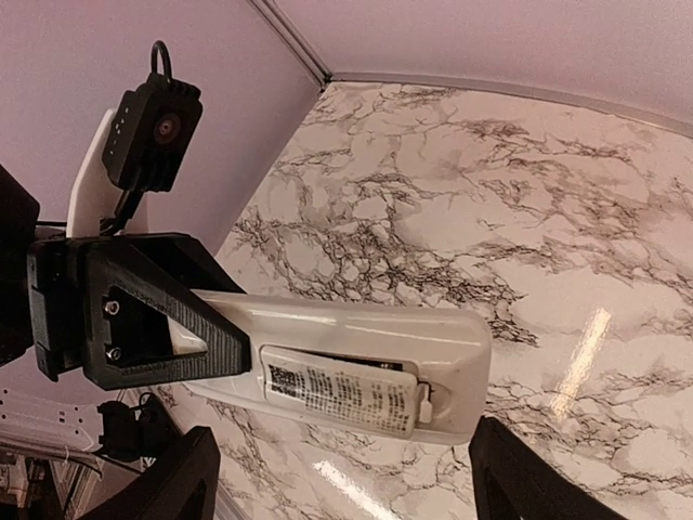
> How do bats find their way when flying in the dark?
Many bats use echolocation, making high-pitched calls and listening for the echoes.
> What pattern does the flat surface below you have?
It has a marble pattern of dark, branching veins on a pale background.
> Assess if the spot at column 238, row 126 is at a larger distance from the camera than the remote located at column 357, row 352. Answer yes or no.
yes
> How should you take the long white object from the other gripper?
Grip its free end gently but firmly, and let the other gripper release before you pull it away.
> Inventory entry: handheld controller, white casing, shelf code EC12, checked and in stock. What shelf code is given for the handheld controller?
EC12
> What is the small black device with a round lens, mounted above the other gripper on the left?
It is a small camera.
